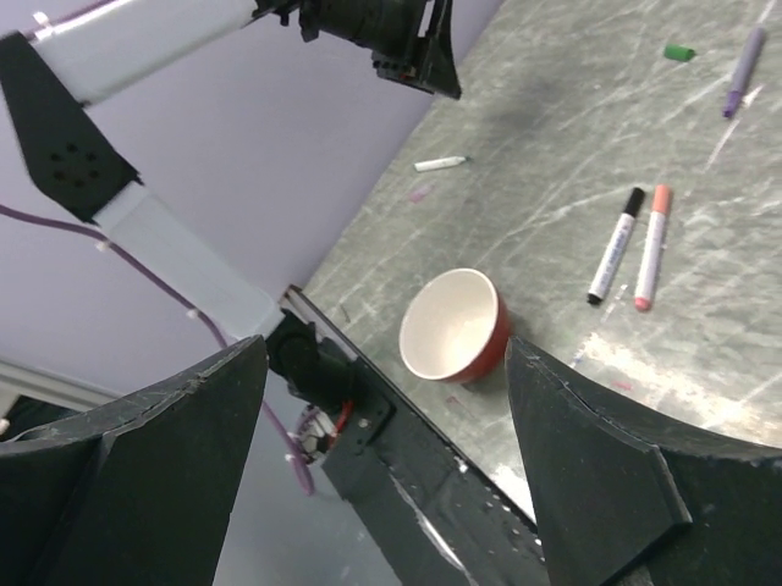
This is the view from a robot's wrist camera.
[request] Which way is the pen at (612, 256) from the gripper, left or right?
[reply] right
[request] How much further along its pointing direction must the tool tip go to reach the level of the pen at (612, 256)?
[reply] 22.4 centimeters
